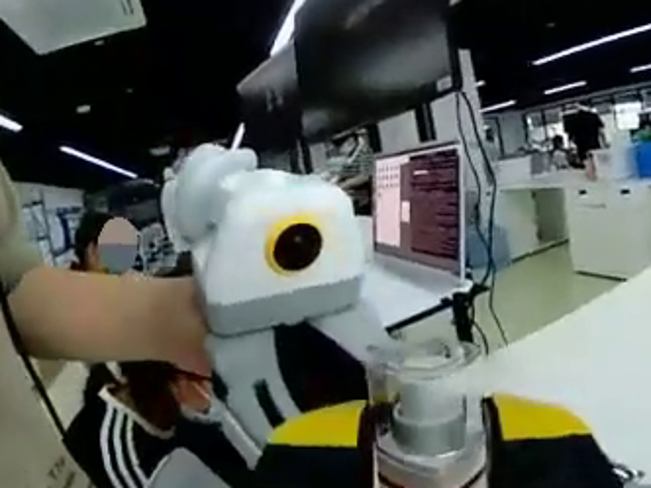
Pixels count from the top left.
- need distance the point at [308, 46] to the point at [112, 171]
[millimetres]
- 5143 mm
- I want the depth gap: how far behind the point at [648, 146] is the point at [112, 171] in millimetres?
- 2953 mm
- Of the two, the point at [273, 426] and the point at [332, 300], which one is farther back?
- The point at [332, 300]
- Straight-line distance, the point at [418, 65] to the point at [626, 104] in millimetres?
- 5351 mm
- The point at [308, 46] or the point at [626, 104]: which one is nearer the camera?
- The point at [308, 46]
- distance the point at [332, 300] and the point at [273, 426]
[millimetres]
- 67 mm
